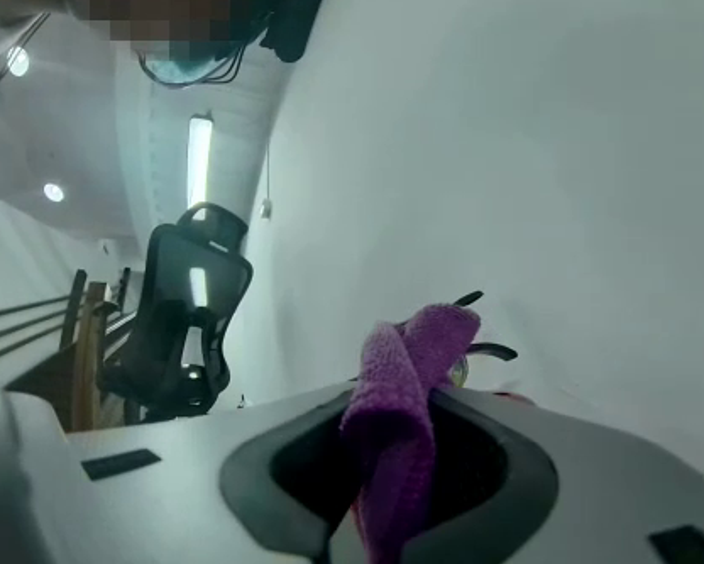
> Which is the far one, the surface at (454,190) or the surface at (589,373)?
surface at (454,190)
> Which is the far one, the surface at (627,214) or the surface at (197,185)?
surface at (197,185)
> Which is the far one, the surface at (214,163) or the surface at (246,110)?
surface at (214,163)
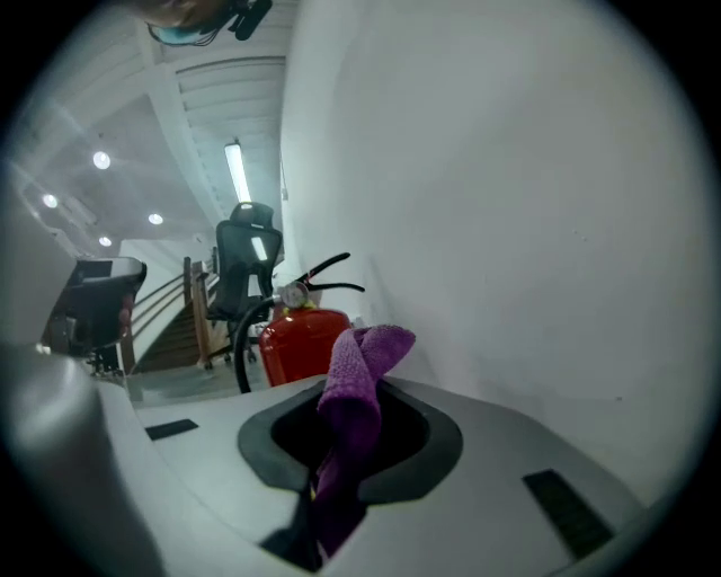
> Which is the far one, the surface at (371,406) or the surface at (300,355)?
surface at (300,355)
> Which is the far one, the surface at (401,159) or the surface at (501,172)?
surface at (401,159)
> Which is the far one, the surface at (439,236) or the surface at (269,238)?
surface at (269,238)
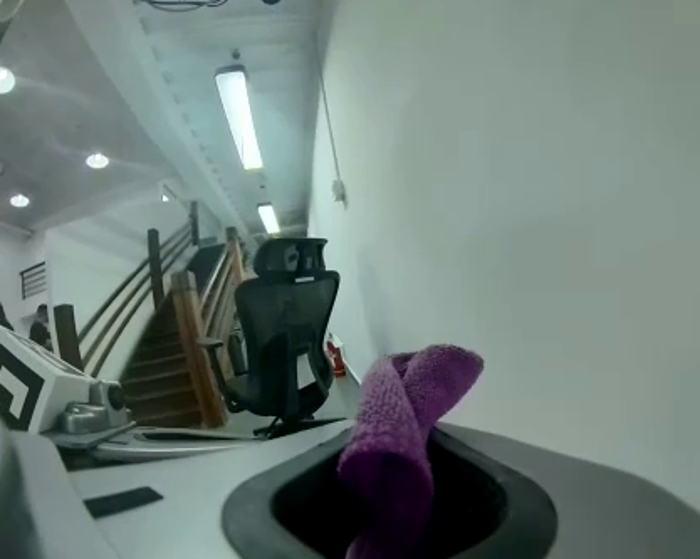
> Which is the far one, the surface at (284,366) or the surface at (442,121)?
surface at (284,366)
> Which is the far one, the surface at (551,368) or the surface at (420,190)?
surface at (420,190)
> Which is the far one, the surface at (457,88) or the surface at (190,229)?
surface at (190,229)
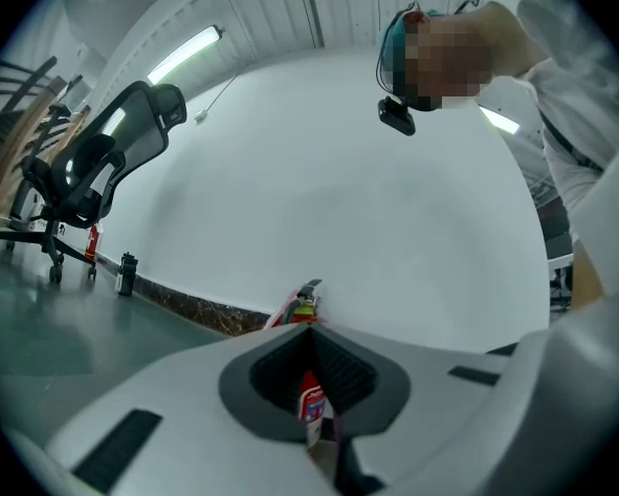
> Which is the far one, the surface at (383,300) or the surface at (253,191)?
surface at (253,191)
> Which is the far one, the surface at (324,380) or the surface at (357,286)?
surface at (357,286)
> Which is the far one, the surface at (352,253) or the surface at (189,240)?
surface at (189,240)
